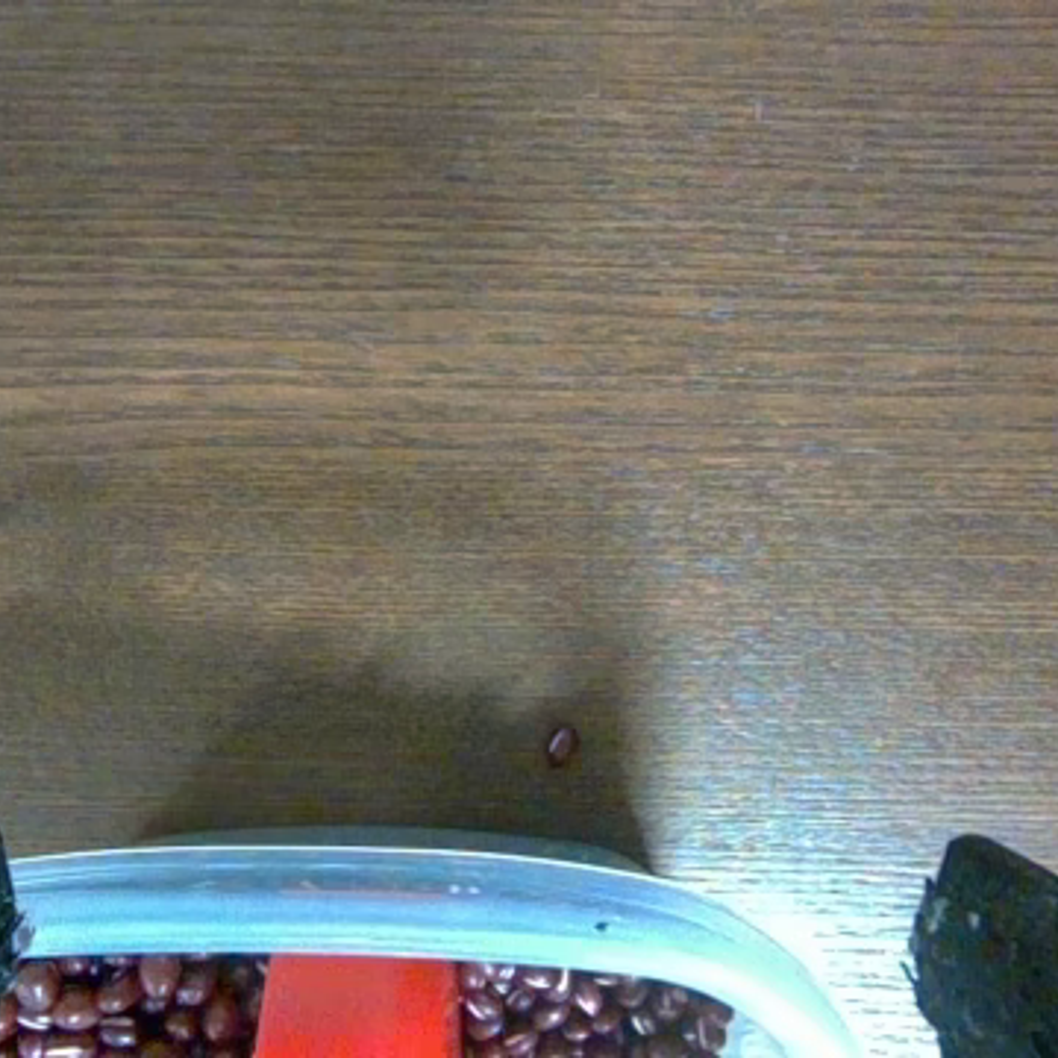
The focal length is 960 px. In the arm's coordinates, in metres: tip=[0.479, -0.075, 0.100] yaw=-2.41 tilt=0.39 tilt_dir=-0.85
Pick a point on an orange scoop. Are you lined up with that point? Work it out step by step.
Orange scoop: at (354, 1009)
Going straight down, the gripper lands at: (480, 673)
Gap right in the image ~ -0.019 m
Gap up in the image ~ -0.042 m
Image right, in the arm's axes = (cos(yaw), sin(yaw)) = (cos(-2.41), sin(-2.41)) = (-0.744, -0.668)
Image up, in the arm's axes = (-sin(yaw), cos(yaw)) = (0.668, -0.744)
Move = gap right * image right + gap up * image up = -0.019 * (-0.744, -0.668) + (-0.042) * (0.668, -0.744) = (-0.014, 0.044) m
Target = tip + move = (0.479, -0.075) + (-0.014, 0.044) = (0.465, -0.031) m
Distance to move = sqrt((-0.014)**2 + 0.044**2) = 0.046 m
Lined up (within 0.02 m)? 0.046 >= 0.02, so no
